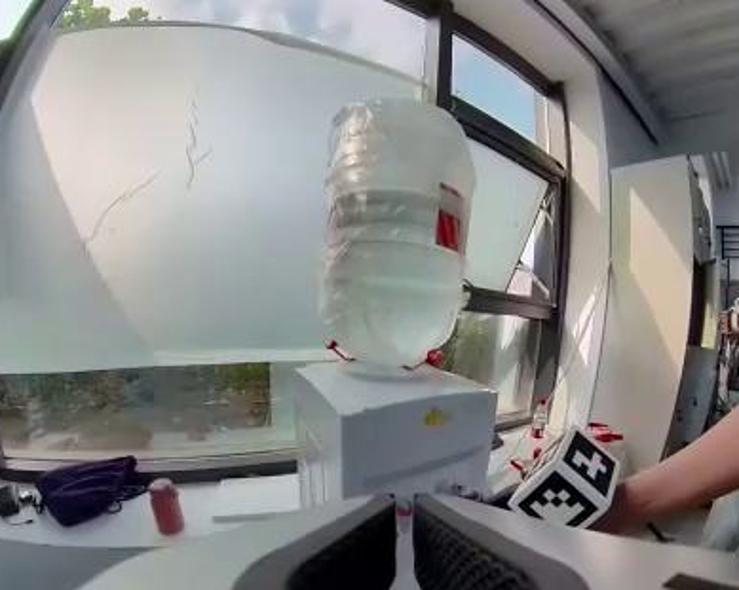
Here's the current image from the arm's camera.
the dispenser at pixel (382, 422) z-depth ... 34 cm
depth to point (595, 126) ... 129 cm
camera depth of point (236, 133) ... 91 cm
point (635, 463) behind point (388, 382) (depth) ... 44 cm
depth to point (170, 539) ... 49 cm
